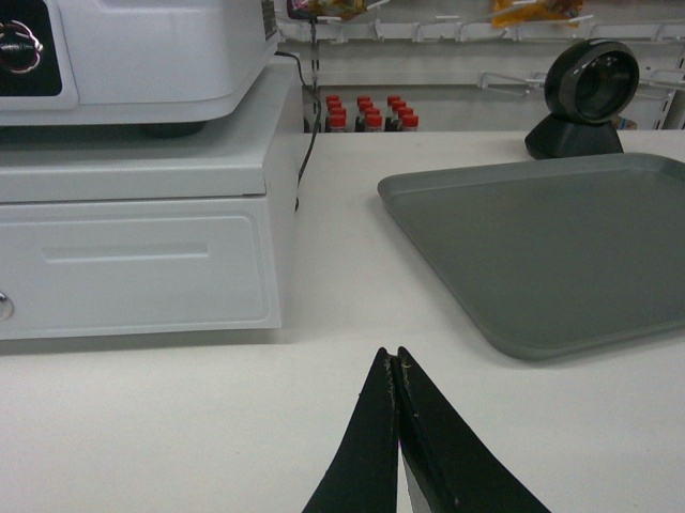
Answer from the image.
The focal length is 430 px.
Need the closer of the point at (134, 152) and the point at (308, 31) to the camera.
the point at (134, 152)

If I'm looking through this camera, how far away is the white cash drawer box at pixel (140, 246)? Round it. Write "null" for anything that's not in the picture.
21 centimetres

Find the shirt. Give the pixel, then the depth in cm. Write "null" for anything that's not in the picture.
null

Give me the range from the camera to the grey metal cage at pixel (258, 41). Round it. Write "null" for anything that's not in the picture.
null

